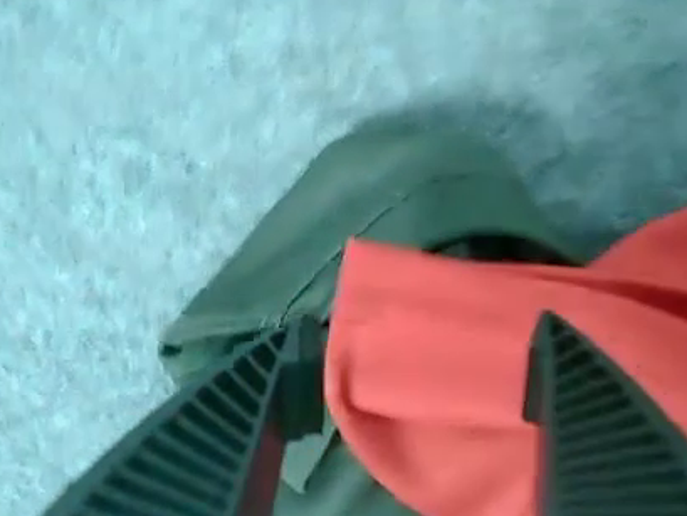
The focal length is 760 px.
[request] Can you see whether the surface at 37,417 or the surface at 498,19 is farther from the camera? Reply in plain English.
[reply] The surface at 37,417, I'd say.
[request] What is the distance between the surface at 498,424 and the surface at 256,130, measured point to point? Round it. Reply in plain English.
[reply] About 5in, straight-line.
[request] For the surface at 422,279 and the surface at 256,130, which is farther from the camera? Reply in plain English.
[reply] I'd go with the surface at 256,130.
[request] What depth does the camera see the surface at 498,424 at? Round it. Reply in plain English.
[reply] Estimated at 7in.
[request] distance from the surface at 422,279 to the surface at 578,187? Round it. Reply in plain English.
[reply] The distance is about 3in.
